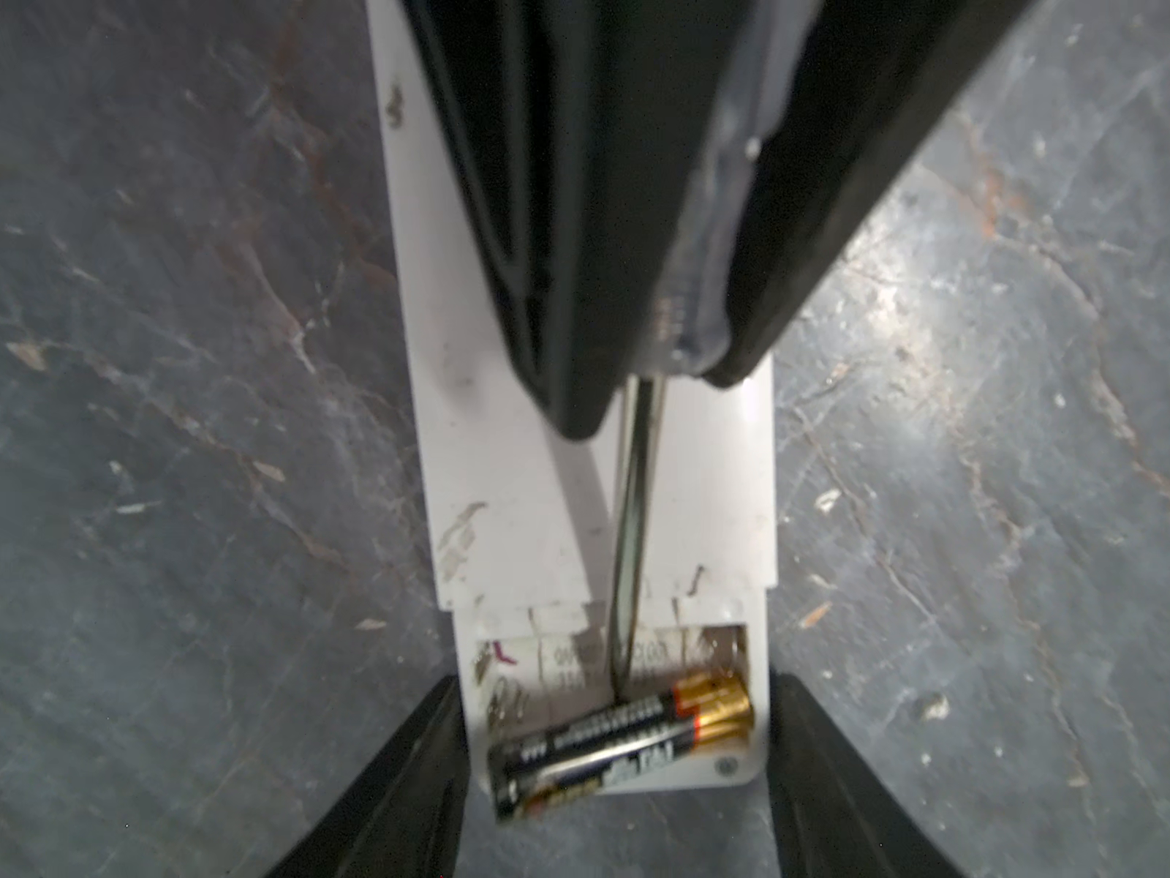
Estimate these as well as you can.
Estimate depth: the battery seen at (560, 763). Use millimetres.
The camera is 79 millimetres from the battery seen at (560, 763).
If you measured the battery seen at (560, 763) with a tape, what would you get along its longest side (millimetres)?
Best guess, 44 millimetres.
